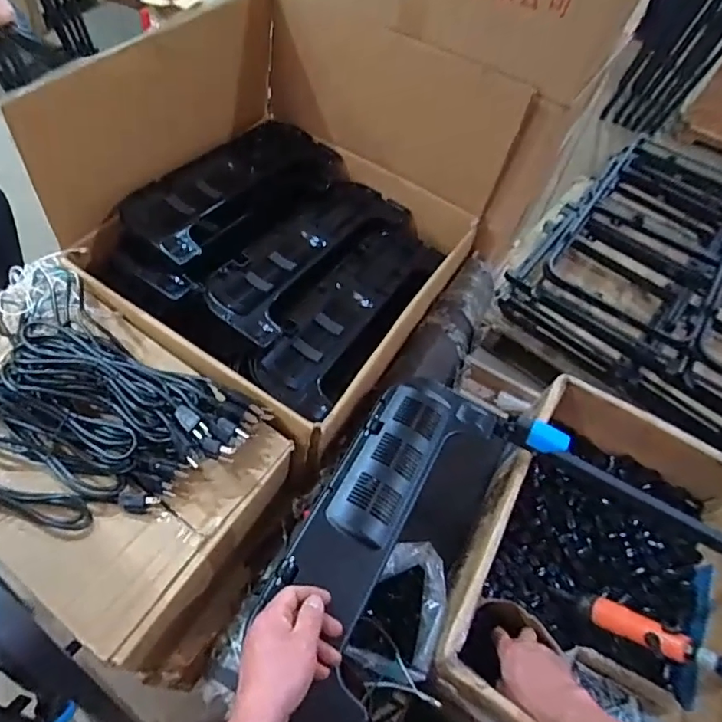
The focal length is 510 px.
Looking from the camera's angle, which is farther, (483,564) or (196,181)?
(196,181)

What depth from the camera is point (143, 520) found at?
2.111 feet

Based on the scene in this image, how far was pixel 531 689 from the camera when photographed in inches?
25.74

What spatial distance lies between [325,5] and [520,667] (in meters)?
1.075

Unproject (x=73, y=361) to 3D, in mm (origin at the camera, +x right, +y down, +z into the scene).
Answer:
(-402, -1, 666)

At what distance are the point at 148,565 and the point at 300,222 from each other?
2.214ft

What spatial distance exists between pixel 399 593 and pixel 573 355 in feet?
4.527

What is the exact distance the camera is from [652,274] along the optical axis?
2131mm

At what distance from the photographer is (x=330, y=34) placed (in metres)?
0.923

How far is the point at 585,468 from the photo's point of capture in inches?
30.52

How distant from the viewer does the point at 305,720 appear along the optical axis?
0.571 meters

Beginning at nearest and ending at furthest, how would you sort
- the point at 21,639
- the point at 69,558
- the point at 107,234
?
the point at 21,639 < the point at 69,558 < the point at 107,234

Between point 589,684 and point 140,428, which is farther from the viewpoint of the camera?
point 589,684

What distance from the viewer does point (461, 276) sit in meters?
1.040

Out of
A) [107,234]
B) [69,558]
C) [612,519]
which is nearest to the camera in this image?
[69,558]

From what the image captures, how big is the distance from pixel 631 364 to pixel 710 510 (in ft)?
3.151

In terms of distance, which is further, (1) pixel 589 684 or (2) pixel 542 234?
(2) pixel 542 234

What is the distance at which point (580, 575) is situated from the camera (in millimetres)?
890

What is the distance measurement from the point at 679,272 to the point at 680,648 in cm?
172.7

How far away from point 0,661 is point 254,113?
3.336ft

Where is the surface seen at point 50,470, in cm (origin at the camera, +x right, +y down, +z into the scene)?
(-41.6, 14.6, 64.2)

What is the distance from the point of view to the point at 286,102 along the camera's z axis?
41.62 inches

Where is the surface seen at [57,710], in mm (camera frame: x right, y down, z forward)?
(-347, 395, 555)
